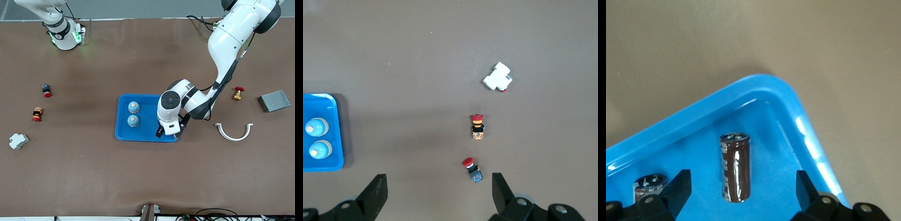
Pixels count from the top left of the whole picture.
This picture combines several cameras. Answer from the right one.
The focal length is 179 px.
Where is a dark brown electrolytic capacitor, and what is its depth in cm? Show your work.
Pixel: (735, 168)
Endpoints: (735, 133), (735, 202)
Size in pixels = 202 - 133 = 69 px
Actual size ≈ 6.6 cm
Depth = focal length × actual size / size in pixels = 179 × 6.6 / 69 = 17.1 cm
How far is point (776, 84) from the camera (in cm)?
14.9
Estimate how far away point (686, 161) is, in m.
0.19
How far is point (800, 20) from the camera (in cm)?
17.3
